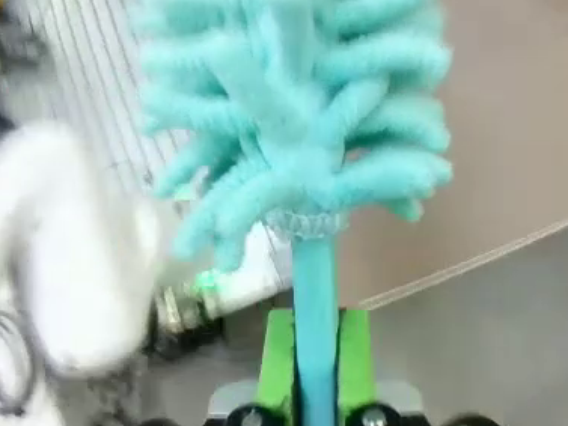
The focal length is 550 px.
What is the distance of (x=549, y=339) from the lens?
1371mm

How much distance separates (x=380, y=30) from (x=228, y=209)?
5.0cm

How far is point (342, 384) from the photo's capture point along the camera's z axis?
11.6 cm

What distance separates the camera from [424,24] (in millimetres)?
109

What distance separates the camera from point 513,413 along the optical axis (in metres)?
1.397

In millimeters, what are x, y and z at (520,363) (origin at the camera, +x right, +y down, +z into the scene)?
(662, 429, 1394)

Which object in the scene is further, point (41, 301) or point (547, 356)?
point (547, 356)

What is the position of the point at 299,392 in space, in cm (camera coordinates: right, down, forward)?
(0.3, 4.3, 12.7)

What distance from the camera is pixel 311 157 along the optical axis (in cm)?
11.0

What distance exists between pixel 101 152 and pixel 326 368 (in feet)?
2.781

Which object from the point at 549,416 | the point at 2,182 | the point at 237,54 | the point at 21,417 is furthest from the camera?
the point at 549,416

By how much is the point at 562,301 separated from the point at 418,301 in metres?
0.414

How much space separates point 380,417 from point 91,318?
1.423ft

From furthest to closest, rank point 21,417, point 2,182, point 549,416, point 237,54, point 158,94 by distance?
point 549,416
point 21,417
point 2,182
point 158,94
point 237,54

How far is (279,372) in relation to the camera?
121 millimetres

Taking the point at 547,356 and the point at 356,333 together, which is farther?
the point at 547,356

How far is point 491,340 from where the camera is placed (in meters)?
1.416

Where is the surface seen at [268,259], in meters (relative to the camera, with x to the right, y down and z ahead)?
(-0.023, 0.071, 0.823)

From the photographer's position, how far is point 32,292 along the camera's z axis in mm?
476

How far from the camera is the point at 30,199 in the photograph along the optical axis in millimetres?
460

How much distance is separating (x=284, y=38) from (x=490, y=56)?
0.582 metres

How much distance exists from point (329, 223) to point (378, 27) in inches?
1.69
